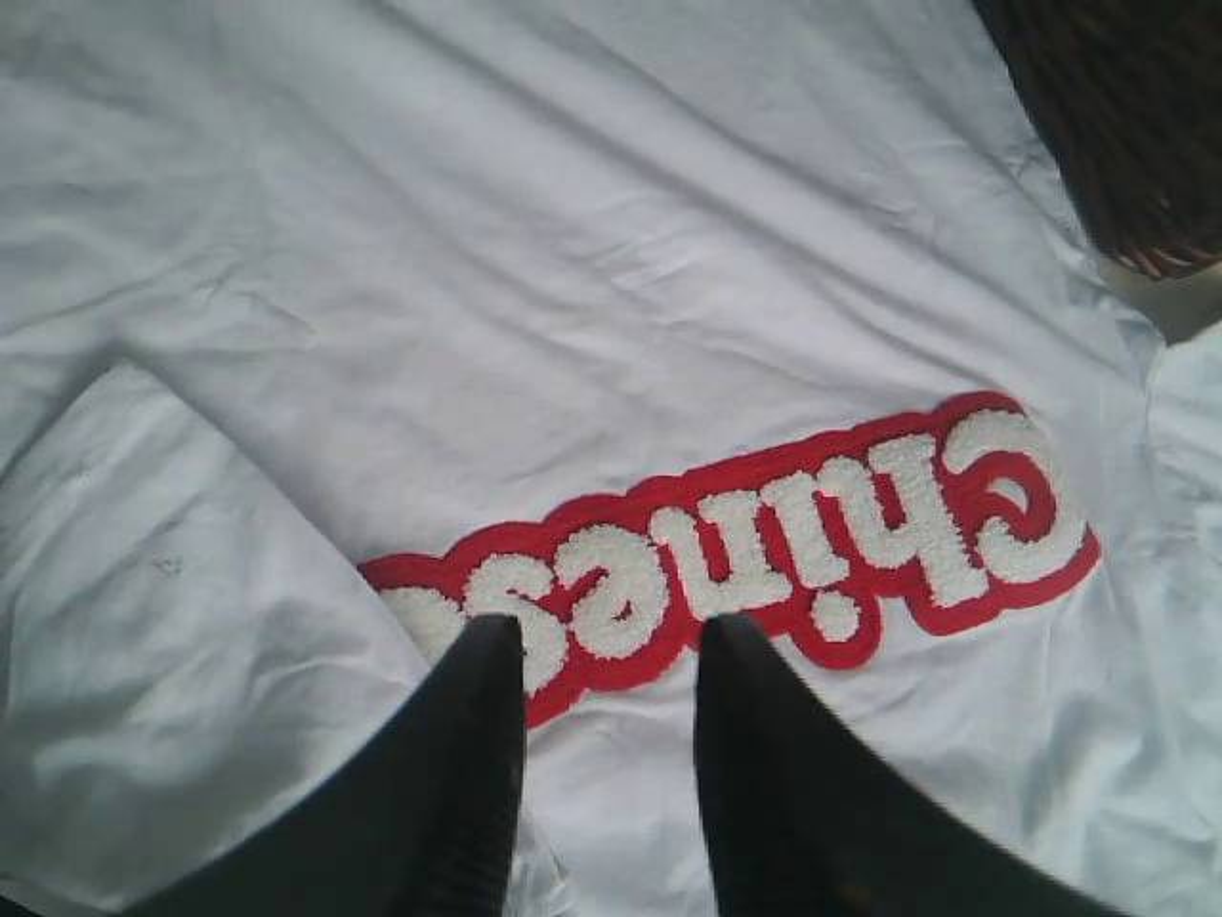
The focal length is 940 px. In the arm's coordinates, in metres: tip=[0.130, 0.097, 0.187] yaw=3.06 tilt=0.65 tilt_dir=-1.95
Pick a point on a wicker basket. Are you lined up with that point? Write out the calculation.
Wicker basket: at (1117, 77)
Going straight down, the gripper lands at: (467, 674)
Gap right in the picture ≈ 0.271 m
Gap up in the picture ≈ 0.260 m
Picture right, in the arm's axes = (cos(yaw), sin(yaw)) = (cos(3.06), sin(3.06)) = (-0.997, 0.082)
Picture up, in the arm's axes = (-sin(yaw), cos(yaw)) = (-0.082, -0.997)
Move = gap right · picture right + gap up · picture up = 0.271 · (-0.997, 0.082) + 0.260 · (-0.082, -0.997) = (-0.292, -0.237) m
Goal = tip + move = (0.130, 0.097) + (-0.292, -0.237) = (-0.162, -0.140) m
Length of the move = √((-0.292)² + (-0.237)²) = 0.376 m
Lined up (within 0.02 m)? 0.376 ≥ 0.02, so no
